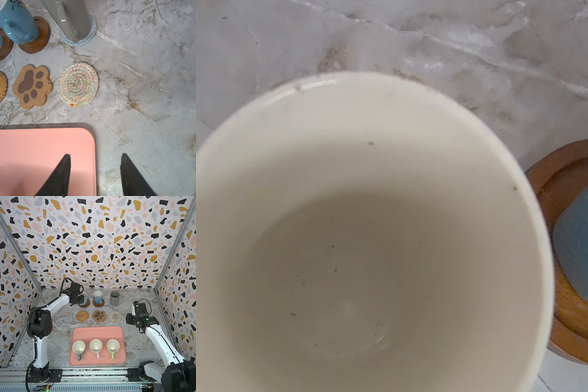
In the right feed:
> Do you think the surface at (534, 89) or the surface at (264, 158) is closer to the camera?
The surface at (264, 158) is nearer.
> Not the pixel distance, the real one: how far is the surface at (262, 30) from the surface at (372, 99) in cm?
Close to 15.0 cm.
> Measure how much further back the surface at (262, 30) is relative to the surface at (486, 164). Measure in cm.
12.3 cm more distance.
